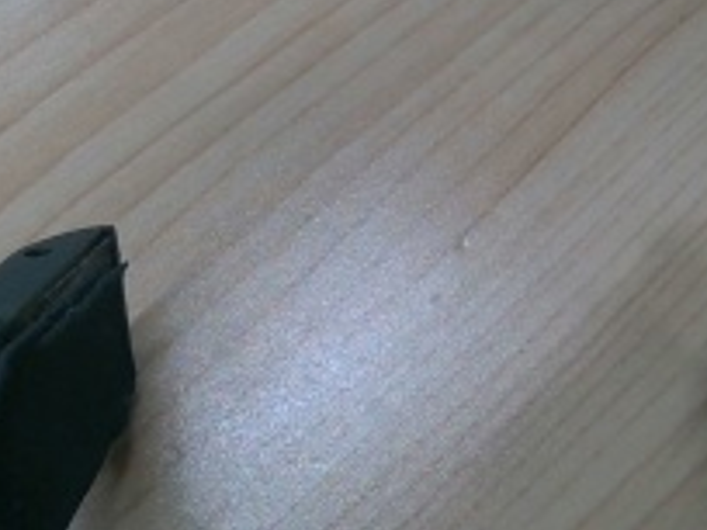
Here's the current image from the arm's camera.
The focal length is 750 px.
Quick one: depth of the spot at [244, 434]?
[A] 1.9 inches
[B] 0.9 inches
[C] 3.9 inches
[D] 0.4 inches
[C] 3.9 inches
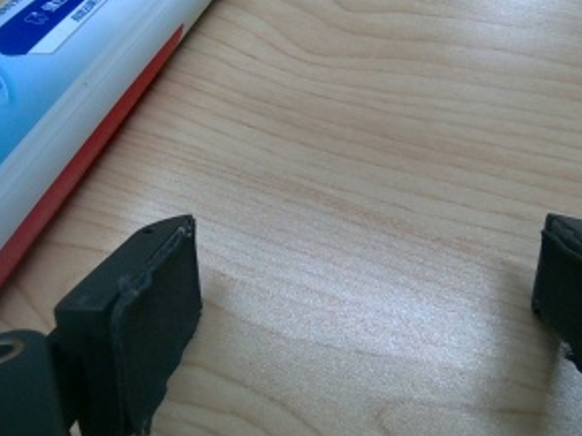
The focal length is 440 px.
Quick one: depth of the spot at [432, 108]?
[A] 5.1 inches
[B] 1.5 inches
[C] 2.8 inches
[A] 5.1 inches
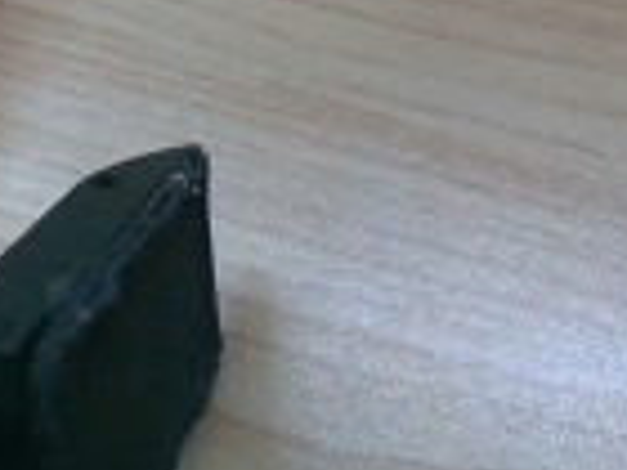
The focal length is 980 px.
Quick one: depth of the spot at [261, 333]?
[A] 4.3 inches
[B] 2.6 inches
[A] 4.3 inches
